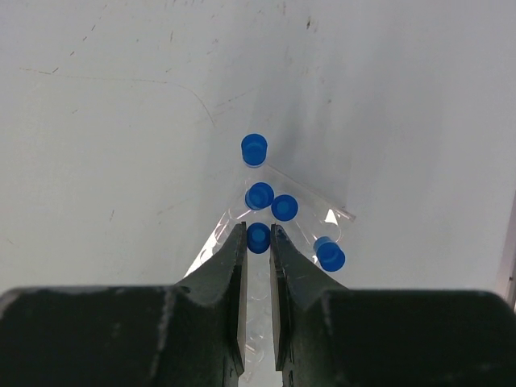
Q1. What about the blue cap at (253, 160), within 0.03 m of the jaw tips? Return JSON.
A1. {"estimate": false}

